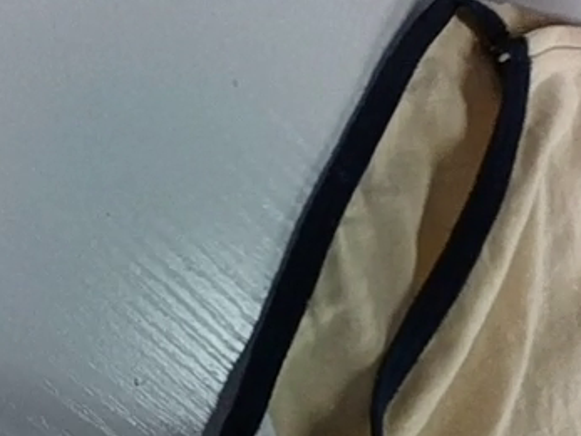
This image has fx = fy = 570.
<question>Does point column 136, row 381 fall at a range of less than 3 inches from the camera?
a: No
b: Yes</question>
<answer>a: No</answer>
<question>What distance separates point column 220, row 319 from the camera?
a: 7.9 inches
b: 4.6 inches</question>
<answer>b: 4.6 inches</answer>
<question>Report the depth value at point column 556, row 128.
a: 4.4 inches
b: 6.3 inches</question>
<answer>b: 6.3 inches</answer>
